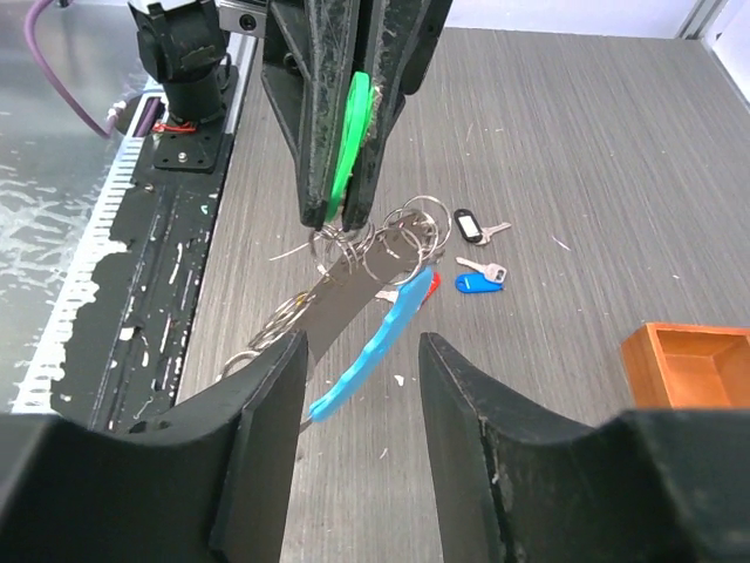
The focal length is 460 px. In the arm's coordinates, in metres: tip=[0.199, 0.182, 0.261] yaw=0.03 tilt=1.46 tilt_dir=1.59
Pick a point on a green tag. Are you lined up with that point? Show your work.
Green tag: at (348, 129)
Going straight down, the gripper lands at: (334, 488)
Gap right in the picture ≈ -0.008 m (as if seen from straight overhead; perspective puts the point's pixel right of the landing spot)
Gap up in the picture ≈ 0.026 m
Picture right, in the arm's axes = (cos(yaw), sin(yaw)) = (cos(0.03), sin(0.03)) = (1.000, 0.030)
Picture up, in the arm's axes = (-sin(yaw), cos(yaw)) = (-0.030, 1.000)
Move = gap right × picture right + gap up × picture up = -0.008 × (1.000, 0.030) + 0.026 × (-0.030, 1.000) = (-0.009, 0.026) m
New position = tip + move = (0.199, 0.182) + (-0.009, 0.026) = (0.190, 0.208) m
Length of the move = √((-0.009)² + 0.026²) = 0.028 m
Lined up (within 0.02 m)? 0.028 ≥ 0.02, so no
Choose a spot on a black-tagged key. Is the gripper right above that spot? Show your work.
Black-tagged key: at (469, 223)
Going straight down, the gripper lands at: (334, 488)
Gap right in the picture ≈ 0.137 m
Gap up in the picture ≈ 0.269 m
Picture right, in the arm's axes = (cos(yaw), sin(yaw)) = (cos(0.03), sin(0.03)) = (1.000, 0.030)
Picture up, in the arm's axes = (-sin(yaw), cos(yaw)) = (-0.030, 1.000)
Move = gap right × picture right + gap up × picture up = 0.137 × (1.000, 0.030) + 0.269 × (-0.030, 1.000) = (0.129, 0.273) m
New position = tip + move = (0.199, 0.182) + (0.129, 0.273) = (0.328, 0.455) m
Length of the move = √(0.129² + 0.273²) = 0.302 m
Lined up (within 0.02 m)? 0.302 ≥ 0.02, so no
